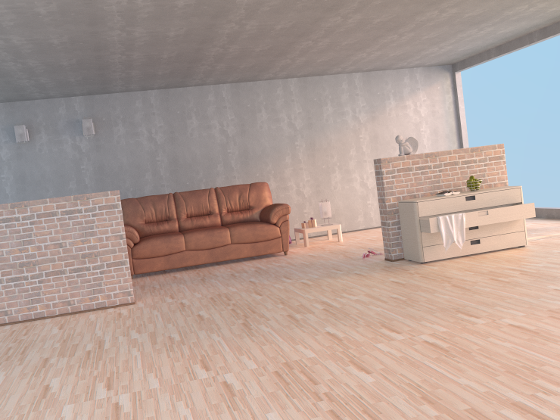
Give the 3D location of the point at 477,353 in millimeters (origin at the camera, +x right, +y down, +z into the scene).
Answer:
(990, 715, 3324)

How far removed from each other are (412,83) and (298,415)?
8.67 meters

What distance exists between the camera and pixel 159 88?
384 inches

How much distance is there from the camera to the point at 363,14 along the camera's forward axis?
6.51 meters

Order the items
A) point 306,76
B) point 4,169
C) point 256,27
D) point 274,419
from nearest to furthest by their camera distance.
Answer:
point 274,419 < point 256,27 < point 4,169 < point 306,76

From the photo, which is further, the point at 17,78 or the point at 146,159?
the point at 146,159

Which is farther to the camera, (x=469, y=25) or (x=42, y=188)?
(x=42, y=188)

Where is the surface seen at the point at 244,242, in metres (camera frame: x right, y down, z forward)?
(-0.44, 0.40, 8.37)

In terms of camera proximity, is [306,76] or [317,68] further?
[306,76]

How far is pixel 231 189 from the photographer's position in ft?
30.0

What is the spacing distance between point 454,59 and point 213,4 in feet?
19.0

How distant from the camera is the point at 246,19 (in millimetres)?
6183

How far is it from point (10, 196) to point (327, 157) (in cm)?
461

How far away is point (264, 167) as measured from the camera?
10.2 metres

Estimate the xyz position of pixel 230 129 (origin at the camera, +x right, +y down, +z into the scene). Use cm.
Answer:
(-74, -121, 1006)

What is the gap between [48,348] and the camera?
15.7 ft

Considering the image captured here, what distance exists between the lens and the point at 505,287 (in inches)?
189

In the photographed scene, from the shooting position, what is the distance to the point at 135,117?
976 centimetres

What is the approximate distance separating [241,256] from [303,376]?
5086mm

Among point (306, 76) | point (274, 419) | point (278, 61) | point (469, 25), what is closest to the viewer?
point (274, 419)

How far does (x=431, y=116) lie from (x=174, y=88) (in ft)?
13.5

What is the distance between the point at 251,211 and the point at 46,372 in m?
5.14

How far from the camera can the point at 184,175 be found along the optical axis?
391 inches
